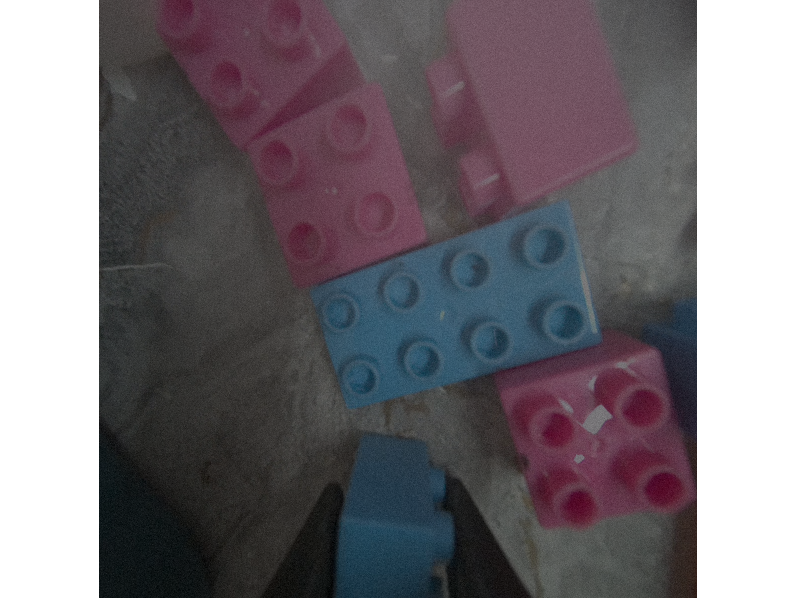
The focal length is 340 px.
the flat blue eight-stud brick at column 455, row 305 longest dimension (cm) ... 6.3
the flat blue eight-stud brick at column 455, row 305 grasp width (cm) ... 3.2
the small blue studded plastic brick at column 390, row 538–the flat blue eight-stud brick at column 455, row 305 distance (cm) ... 4.9
